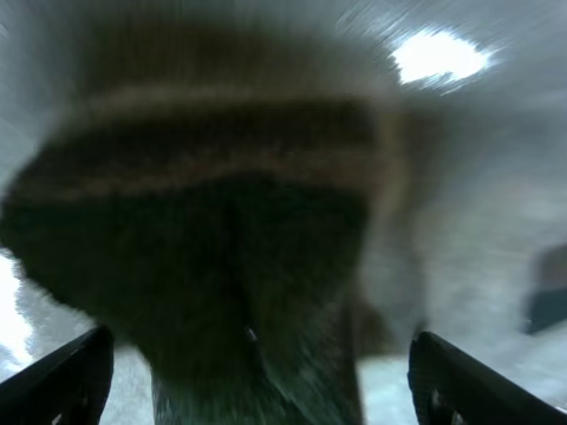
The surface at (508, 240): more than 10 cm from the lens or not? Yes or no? no
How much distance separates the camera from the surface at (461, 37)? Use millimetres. About 53 mm from the camera.
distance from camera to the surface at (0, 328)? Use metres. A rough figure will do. It's about 0.08 m away.
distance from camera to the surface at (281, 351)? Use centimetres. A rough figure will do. Looks like 9 cm.
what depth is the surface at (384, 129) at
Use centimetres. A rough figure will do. Around 6 cm.
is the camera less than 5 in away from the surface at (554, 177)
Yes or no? yes
